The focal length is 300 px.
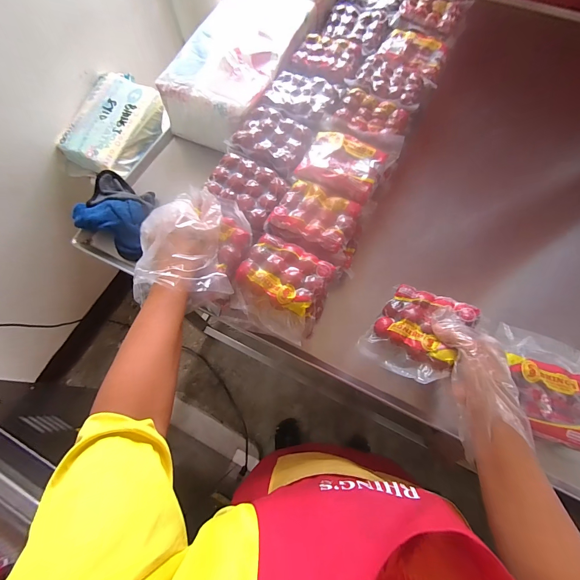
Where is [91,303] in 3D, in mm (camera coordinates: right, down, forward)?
(-805, 56, 1218)

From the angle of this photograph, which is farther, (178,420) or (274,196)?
(178,420)

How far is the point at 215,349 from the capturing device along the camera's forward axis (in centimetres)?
125.5

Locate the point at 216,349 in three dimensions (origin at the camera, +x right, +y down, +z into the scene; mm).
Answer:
(-309, 248, 1256)

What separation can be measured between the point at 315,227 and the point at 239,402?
0.970 meters

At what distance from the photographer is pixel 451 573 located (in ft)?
0.718

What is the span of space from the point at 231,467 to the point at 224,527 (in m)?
0.933

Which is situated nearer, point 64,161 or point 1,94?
point 1,94

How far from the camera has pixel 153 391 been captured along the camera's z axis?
301 millimetres

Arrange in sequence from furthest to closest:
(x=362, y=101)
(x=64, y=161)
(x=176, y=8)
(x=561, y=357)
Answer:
(x=176, y=8) > (x=64, y=161) > (x=362, y=101) > (x=561, y=357)

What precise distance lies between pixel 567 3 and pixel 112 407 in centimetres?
141.6

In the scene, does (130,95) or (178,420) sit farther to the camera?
(178,420)

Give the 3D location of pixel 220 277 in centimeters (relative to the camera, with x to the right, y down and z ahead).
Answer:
(-9.2, -1.6, 39.7)

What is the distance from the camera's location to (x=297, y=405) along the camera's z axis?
1209 millimetres

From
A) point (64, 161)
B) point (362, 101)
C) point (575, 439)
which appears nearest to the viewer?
point (575, 439)

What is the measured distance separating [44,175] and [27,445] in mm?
766

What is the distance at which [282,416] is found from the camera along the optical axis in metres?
1.199

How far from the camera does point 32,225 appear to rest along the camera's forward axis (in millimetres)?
935

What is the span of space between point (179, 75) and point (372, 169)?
1.282 feet

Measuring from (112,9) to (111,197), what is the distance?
78.4 cm

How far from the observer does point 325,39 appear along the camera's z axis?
1.935ft

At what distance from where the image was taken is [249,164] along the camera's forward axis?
0.488m

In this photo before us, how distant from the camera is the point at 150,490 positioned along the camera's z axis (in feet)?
0.777
